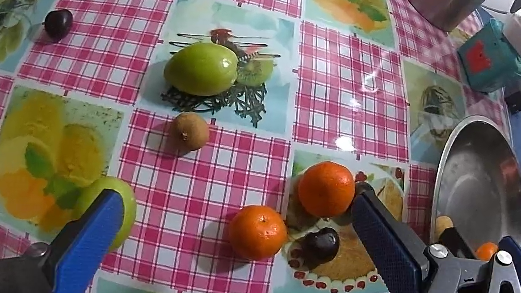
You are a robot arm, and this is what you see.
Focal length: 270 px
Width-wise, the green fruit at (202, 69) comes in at 5 centimeters.
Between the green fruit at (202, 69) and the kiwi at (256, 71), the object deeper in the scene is the kiwi.
